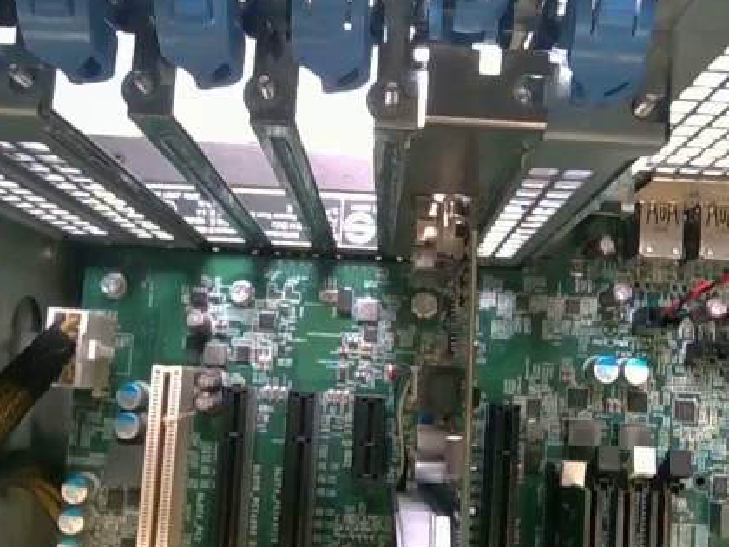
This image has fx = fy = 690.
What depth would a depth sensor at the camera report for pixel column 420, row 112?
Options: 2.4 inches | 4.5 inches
4.5 inches
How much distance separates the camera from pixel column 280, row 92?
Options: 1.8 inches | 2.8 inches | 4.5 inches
4.5 inches
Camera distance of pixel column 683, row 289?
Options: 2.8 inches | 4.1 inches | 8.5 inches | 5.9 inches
8.5 inches
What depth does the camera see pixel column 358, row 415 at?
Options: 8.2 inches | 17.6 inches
8.2 inches
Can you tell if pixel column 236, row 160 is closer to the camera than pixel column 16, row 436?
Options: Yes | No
Yes
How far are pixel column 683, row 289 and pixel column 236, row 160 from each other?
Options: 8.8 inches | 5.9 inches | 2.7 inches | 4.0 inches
5.9 inches
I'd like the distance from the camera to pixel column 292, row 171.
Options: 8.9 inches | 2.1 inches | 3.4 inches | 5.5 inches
5.5 inches
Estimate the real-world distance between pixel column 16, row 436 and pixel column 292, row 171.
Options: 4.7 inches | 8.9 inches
4.7 inches
